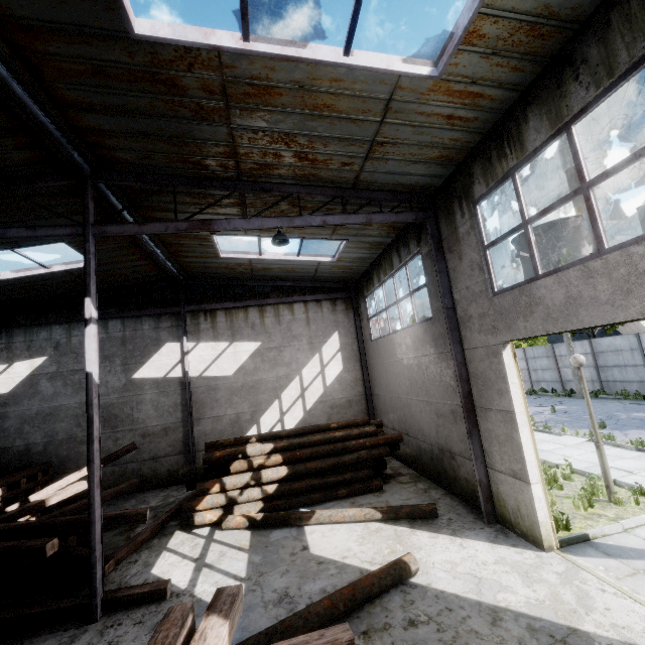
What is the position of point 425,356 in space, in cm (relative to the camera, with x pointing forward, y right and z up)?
(954, 306, -100)

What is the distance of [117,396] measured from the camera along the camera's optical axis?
13.4 m

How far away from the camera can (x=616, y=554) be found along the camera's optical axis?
574 cm

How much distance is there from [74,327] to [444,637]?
1582 centimetres

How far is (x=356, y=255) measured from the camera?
1238cm

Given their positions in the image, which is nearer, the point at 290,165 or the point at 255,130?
the point at 255,130

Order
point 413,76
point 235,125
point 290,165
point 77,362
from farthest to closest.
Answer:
point 77,362 → point 290,165 → point 235,125 → point 413,76

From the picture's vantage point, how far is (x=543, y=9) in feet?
13.7

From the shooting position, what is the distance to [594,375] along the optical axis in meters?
21.7

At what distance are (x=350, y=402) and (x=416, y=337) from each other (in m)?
6.18

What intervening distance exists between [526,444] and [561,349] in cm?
2243

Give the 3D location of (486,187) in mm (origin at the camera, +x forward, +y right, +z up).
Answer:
(6410, 3255, 2674)

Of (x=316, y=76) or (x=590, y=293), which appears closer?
(x=590, y=293)

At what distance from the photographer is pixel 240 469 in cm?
954

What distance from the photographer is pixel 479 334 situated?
7.07m

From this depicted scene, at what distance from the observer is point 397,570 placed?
217 inches

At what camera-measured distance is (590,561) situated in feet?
18.5

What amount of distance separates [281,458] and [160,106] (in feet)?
29.6

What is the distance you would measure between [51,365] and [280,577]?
1289 cm

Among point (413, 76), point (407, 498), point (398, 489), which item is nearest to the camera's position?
point (413, 76)

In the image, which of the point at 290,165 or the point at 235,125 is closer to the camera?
the point at 235,125

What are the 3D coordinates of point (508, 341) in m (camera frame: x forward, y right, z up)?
(6.50, 3.75, -0.38)

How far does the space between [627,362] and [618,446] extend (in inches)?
474
